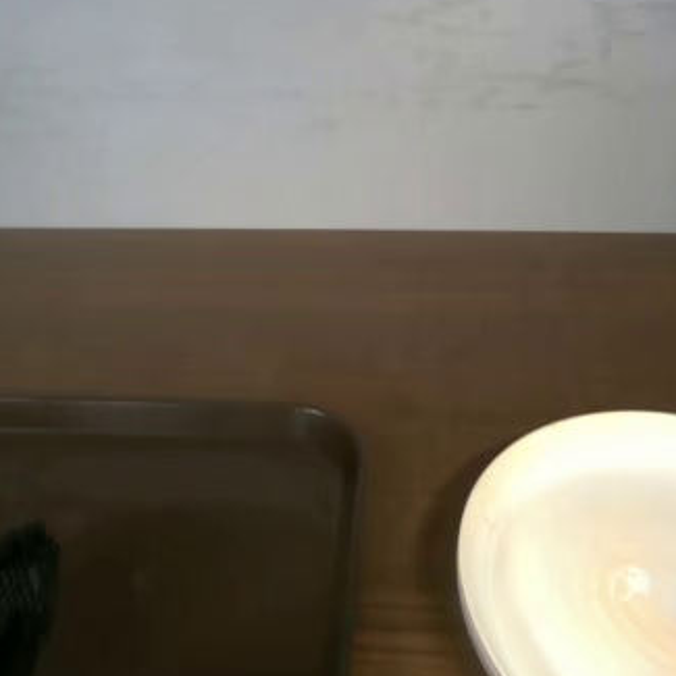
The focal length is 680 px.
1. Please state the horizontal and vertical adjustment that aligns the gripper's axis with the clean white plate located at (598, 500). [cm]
Right: 10.5 cm, down: 14.3 cm
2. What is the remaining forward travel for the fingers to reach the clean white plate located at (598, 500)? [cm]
Around 18.0 cm
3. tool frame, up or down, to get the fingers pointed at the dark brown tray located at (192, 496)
Down
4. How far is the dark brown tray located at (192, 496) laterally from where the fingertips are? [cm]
Left: 9.1 cm
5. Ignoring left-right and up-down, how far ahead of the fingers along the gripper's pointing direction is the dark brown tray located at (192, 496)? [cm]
Around 19.5 cm
